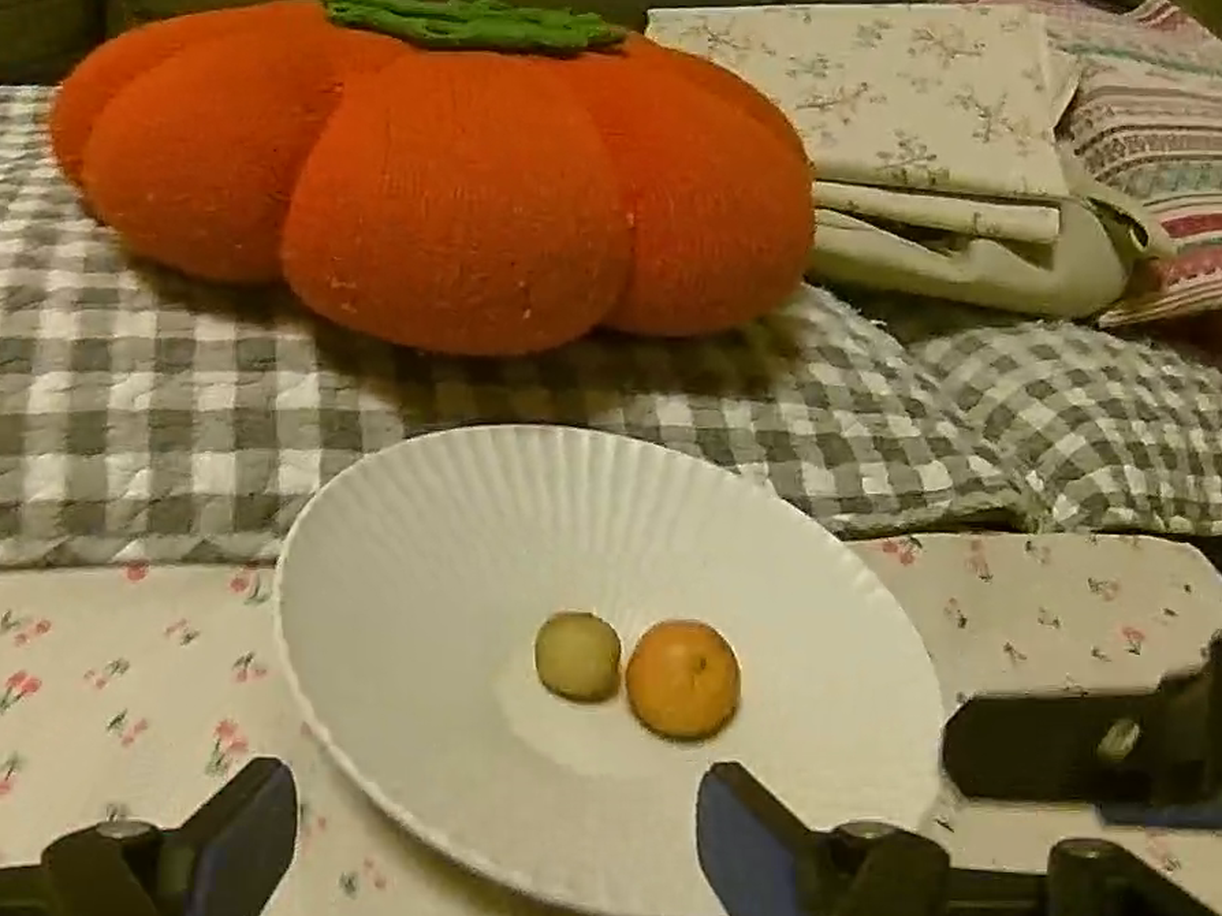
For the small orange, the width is 1.4 in.
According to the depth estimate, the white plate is 12.9 in from the camera.
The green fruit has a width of 1.0 in.
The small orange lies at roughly 12.1 in from the camera.
